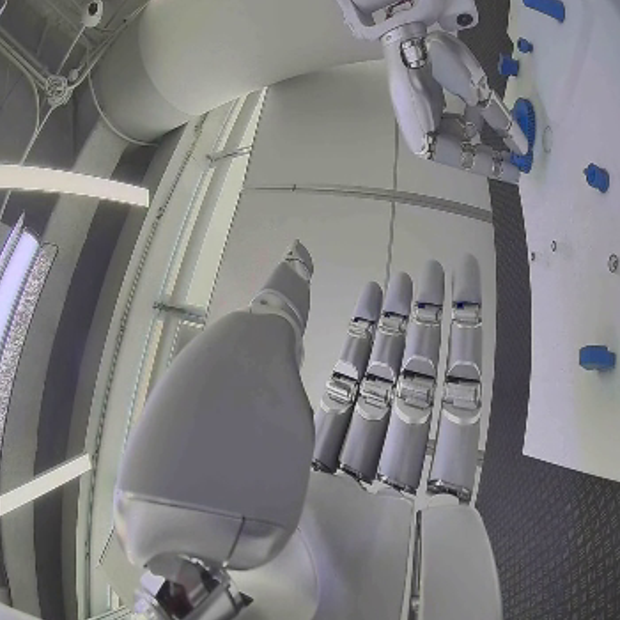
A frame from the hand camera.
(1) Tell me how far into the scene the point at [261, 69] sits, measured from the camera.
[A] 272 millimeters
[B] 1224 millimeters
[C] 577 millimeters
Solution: [B] 1224 millimeters
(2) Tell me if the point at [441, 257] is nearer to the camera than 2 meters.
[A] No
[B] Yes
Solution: [B] Yes
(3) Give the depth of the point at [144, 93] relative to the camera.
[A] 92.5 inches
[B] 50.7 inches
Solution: [B] 50.7 inches
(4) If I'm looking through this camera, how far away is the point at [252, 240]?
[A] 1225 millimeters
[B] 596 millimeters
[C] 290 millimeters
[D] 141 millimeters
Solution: [A] 1225 millimeters
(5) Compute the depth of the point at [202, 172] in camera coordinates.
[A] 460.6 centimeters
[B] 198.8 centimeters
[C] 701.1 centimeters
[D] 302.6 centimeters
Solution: [B] 198.8 centimeters
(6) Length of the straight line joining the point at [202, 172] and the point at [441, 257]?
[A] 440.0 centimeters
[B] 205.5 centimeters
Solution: [B] 205.5 centimeters
